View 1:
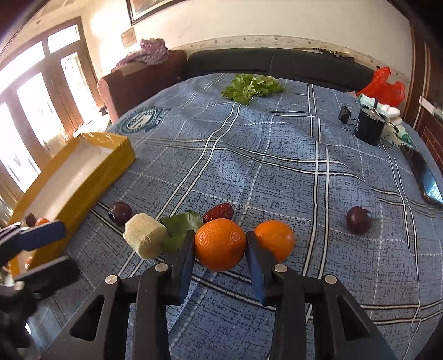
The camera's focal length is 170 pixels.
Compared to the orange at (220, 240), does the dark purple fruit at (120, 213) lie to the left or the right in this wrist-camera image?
Left.
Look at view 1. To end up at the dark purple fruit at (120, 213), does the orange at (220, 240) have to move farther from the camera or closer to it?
Farther.
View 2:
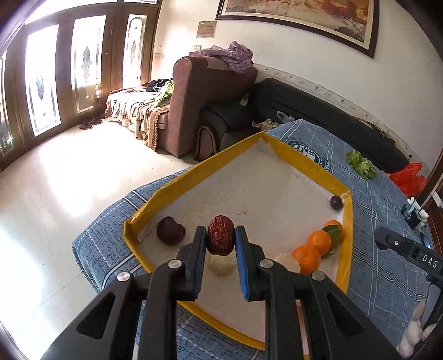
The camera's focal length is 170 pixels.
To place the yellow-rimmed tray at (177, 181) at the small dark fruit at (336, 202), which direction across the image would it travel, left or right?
Right.
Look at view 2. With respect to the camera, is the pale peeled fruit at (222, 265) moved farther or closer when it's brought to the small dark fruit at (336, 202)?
Farther.
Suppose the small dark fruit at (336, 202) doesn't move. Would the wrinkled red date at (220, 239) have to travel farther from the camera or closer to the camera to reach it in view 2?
Farther.
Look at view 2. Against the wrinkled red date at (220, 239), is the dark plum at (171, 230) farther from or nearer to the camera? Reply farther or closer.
Farther.
